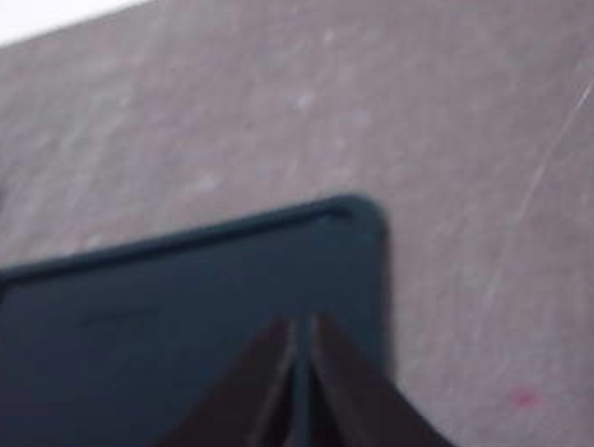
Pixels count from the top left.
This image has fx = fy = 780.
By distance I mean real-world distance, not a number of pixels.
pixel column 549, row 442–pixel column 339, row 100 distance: 264 mm
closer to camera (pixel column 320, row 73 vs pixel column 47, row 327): pixel column 47, row 327
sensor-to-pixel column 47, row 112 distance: 621 mm
